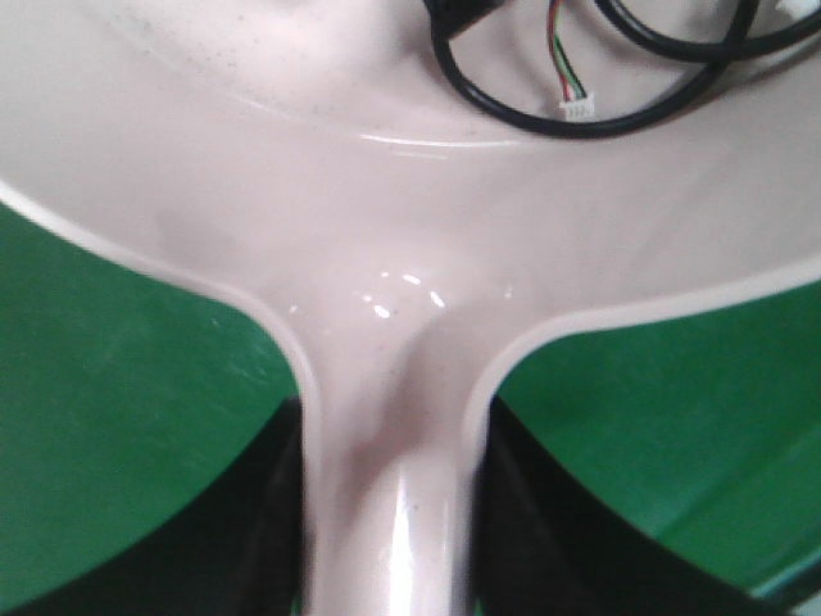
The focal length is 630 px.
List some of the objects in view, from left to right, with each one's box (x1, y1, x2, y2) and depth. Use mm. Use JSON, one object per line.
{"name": "black cable", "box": [431, 0, 759, 139], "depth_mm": 140}
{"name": "black cable", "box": [595, 0, 821, 63], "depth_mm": 127}

